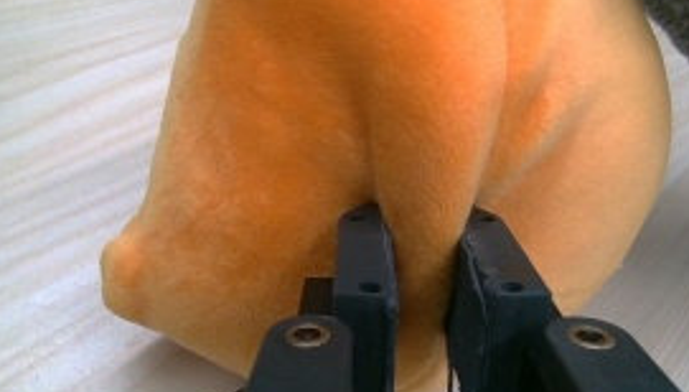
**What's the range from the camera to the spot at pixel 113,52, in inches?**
Maybe 8.8 inches.

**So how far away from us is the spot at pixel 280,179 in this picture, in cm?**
Around 10.2 centimeters.

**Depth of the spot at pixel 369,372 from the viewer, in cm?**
It's roughly 7.8 centimeters from the lens.

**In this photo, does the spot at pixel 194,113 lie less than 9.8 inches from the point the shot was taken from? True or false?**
true

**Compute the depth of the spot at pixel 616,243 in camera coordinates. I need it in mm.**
The spot at pixel 616,243 sits about 128 millimeters away.

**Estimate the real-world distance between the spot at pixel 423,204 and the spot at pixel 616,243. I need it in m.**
Around 0.063 meters, point to point.

